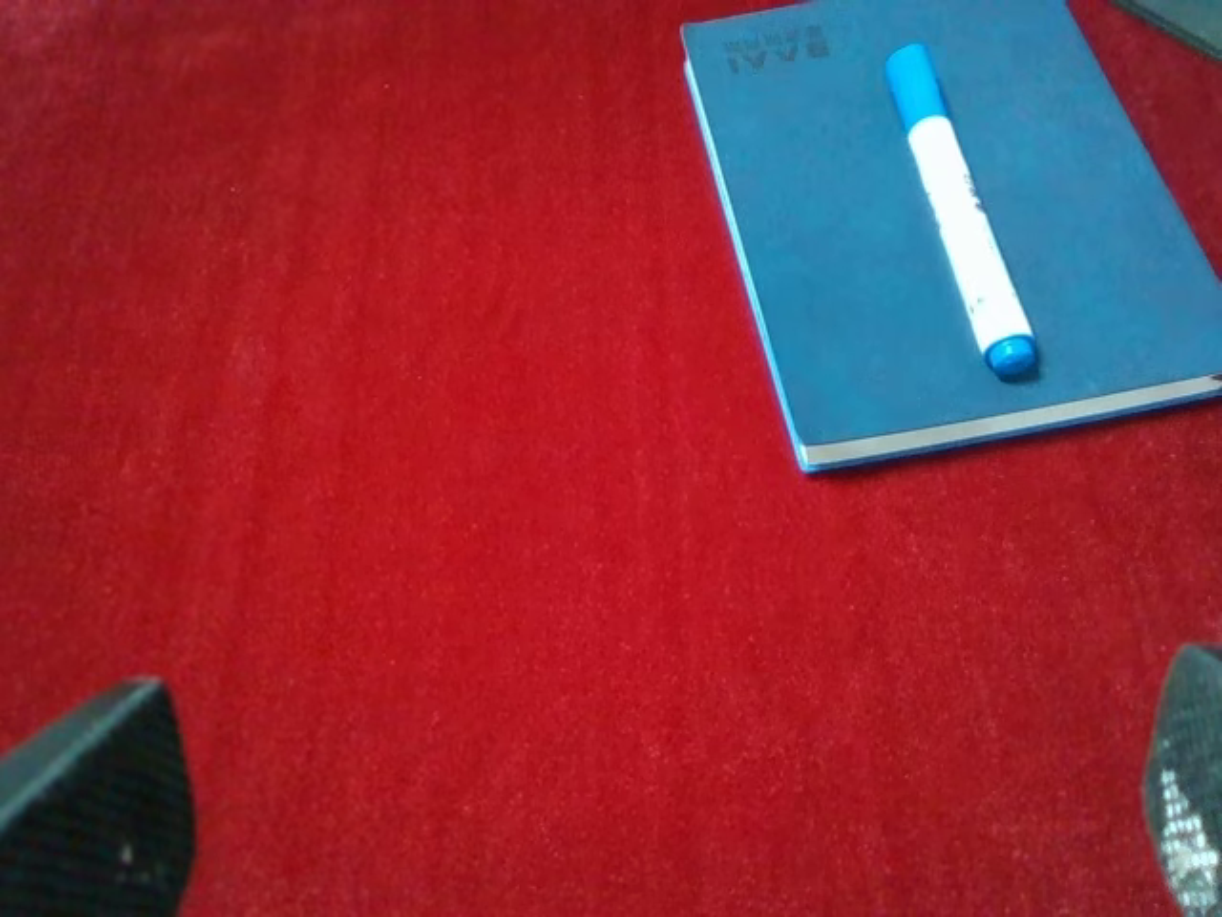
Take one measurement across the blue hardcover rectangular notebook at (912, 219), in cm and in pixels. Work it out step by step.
True size ≈ 15.3 cm
Opposite edges: (736, 252), (1157, 174)
Apparent size = √((1157 - 736)² + (252 - 174)²) = 428 px
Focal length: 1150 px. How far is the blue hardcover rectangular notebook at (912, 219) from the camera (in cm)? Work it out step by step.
Distance from the camera = focal length · true size / apparent size = 1150 · 15.3 / 428 = 41.1 cm
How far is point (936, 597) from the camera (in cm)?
36.3
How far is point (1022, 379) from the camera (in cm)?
38.4
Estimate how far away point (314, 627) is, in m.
0.37
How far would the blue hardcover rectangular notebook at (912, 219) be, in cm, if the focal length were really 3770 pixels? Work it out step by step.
Distance from the camera = focal length · true size / apparent size = 3770 · 15.3 / 428 = 134.8 cm
